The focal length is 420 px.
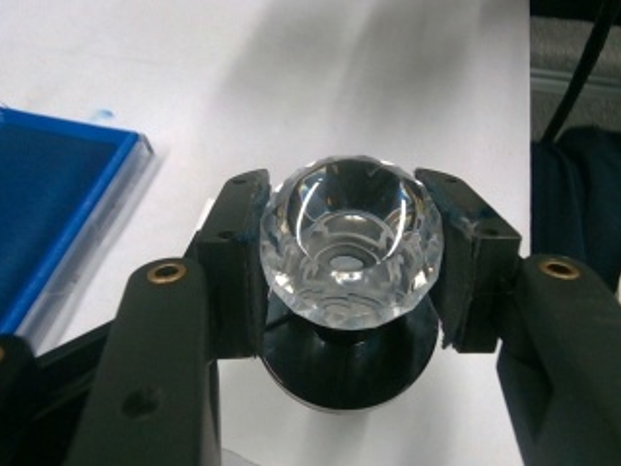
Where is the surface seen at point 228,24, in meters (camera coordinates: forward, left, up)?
(0.273, 0.053, 0.135)

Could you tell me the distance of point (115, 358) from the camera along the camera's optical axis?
0.057 meters

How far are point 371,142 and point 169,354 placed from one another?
0.582 feet

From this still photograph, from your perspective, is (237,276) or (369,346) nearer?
(237,276)

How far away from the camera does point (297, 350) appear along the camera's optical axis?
0.101 meters

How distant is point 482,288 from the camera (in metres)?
0.078

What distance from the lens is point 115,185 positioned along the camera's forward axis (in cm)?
19.7

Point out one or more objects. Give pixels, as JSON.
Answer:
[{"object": "clear faceted knob", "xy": [350, 241]}]

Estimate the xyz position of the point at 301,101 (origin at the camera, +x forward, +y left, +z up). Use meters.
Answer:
(0.234, 0.005, 0.073)

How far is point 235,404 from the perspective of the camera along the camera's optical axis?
6.10 inches

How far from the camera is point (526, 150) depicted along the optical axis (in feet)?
0.684

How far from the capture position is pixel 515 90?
23.0 cm

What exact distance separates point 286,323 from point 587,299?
63mm

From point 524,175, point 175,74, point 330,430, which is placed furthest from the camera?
point 175,74

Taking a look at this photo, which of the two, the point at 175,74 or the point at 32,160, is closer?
the point at 32,160

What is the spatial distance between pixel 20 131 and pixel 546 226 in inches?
12.13

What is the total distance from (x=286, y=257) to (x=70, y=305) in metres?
0.139

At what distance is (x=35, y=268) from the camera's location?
172 millimetres
